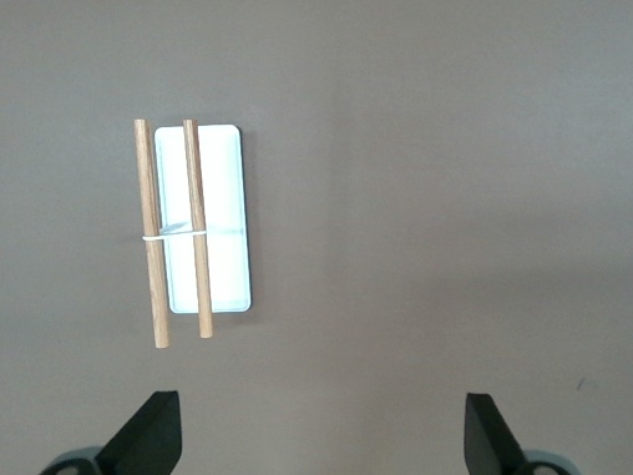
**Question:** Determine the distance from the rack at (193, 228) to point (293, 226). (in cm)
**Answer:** 13.6 cm

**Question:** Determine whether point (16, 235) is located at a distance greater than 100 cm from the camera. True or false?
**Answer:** False

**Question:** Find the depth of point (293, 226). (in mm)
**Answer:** 636 mm

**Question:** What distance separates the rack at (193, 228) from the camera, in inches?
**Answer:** 21.8 in

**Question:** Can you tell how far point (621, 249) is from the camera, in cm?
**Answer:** 61.1 cm

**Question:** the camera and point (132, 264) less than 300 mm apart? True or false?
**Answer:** False

